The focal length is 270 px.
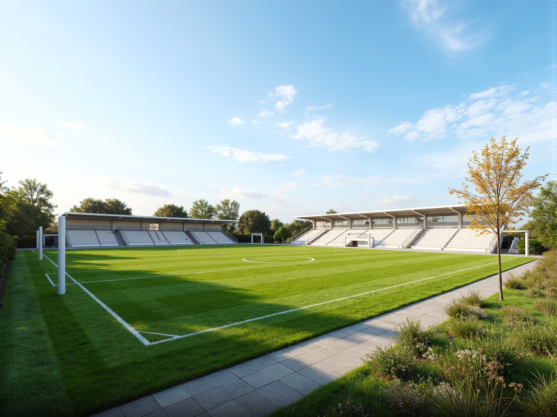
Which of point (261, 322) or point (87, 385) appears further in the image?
point (261, 322)

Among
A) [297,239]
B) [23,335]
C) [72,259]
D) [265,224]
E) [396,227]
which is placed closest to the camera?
[23,335]

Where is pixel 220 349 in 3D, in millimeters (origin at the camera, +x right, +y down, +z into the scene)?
(-1203, 2898, 5625)

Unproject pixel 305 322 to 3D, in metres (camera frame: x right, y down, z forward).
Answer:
(0.72, 3.05, 7.32)

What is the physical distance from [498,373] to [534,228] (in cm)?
4662

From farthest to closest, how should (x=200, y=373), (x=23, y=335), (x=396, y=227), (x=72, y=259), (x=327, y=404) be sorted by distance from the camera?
(x=396, y=227), (x=72, y=259), (x=23, y=335), (x=200, y=373), (x=327, y=404)

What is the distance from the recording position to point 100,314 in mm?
8188

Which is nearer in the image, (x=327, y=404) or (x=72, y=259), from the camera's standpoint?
(x=327, y=404)

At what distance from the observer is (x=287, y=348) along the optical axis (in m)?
5.79

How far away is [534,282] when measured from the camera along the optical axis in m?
11.5

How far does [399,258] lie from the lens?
25.7 m

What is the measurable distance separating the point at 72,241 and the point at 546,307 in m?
53.6

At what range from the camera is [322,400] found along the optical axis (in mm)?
3861

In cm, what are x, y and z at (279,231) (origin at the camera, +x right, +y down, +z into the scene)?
(28, 562, 6556)

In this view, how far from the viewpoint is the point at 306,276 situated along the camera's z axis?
15.1 metres

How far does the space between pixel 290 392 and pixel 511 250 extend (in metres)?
43.8

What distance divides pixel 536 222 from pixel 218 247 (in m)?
45.9

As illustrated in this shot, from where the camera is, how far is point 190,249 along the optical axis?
39625 millimetres

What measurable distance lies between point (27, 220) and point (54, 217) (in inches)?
669

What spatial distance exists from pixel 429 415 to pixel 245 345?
11.7 ft

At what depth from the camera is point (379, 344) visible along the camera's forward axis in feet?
19.5

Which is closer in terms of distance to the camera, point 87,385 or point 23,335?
point 87,385

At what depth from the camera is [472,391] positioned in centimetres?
350
